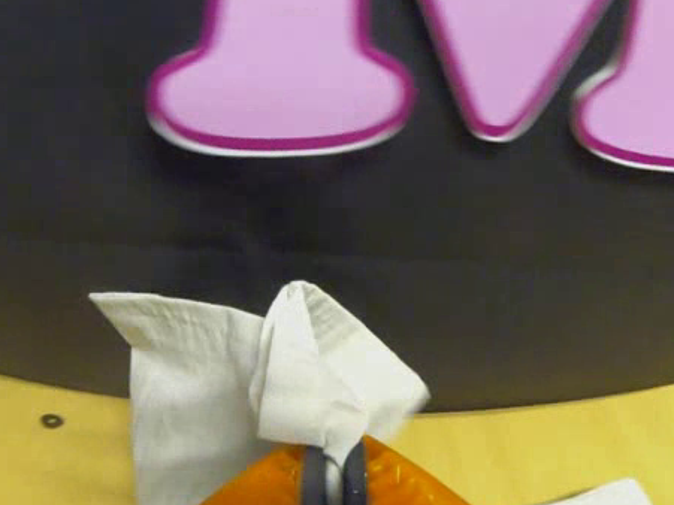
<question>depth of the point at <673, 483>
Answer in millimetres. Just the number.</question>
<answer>330</answer>
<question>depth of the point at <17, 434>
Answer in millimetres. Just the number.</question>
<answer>376</answer>
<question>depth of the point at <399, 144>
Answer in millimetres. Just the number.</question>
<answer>225</answer>
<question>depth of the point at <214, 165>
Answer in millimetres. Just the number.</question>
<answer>226</answer>
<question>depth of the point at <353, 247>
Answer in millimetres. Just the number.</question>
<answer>265</answer>
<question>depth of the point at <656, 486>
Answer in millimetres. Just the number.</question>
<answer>330</answer>
